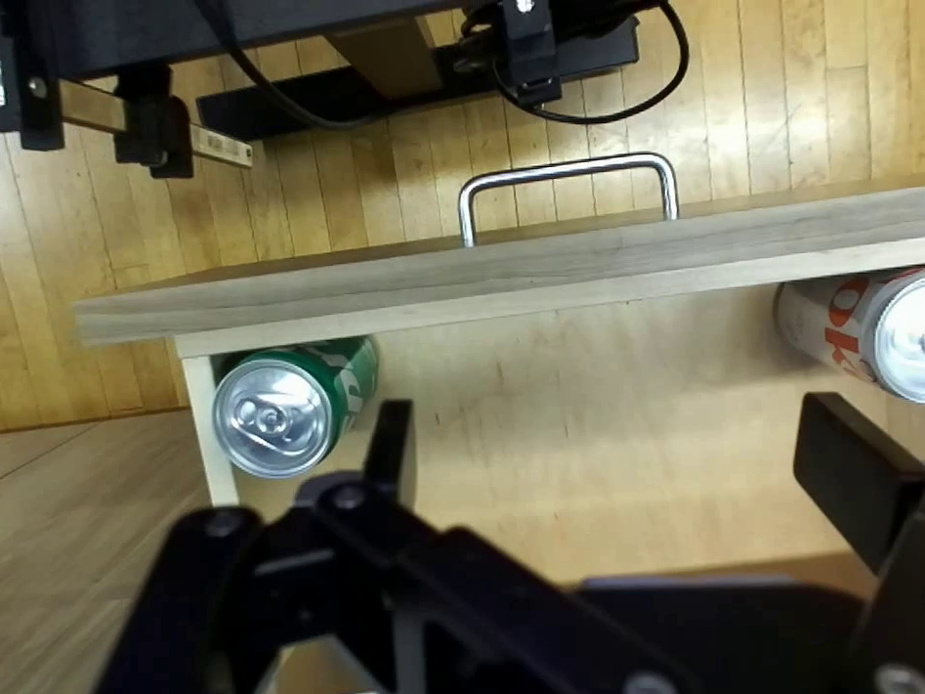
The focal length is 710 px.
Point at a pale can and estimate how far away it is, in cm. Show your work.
Pixel: (906, 332)
Edges: (887, 270), (896, 397)
Size in the image = √((896 - 887)² + (397 - 270)²) = 127 px
Real size ≈ 5.4 cm
Distance = focal length × real size / size in the image = 710 × 5.4 / 127 = 30.2 cm
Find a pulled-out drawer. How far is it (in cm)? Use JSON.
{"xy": [623, 258], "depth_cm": 28.8}
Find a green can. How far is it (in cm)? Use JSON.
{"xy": [289, 410], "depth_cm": 30.7}
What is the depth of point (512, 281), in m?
0.291
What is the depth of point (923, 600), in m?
0.081
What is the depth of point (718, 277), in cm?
30.2
